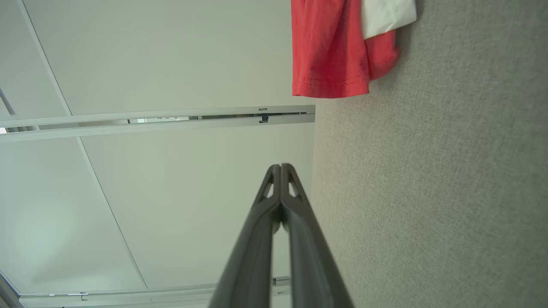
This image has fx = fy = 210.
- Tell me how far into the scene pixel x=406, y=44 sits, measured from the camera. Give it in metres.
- The camera is 0.186 metres from pixel x=406, y=44.
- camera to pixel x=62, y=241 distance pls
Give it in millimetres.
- Depth: 1000 millimetres.
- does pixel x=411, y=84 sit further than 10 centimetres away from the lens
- Yes
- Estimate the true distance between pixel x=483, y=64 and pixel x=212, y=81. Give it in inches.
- Close to 32.0 inches.
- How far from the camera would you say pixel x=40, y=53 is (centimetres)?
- The camera is 71.5 centimetres from pixel x=40, y=53.
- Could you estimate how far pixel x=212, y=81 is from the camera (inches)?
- About 32.2 inches.
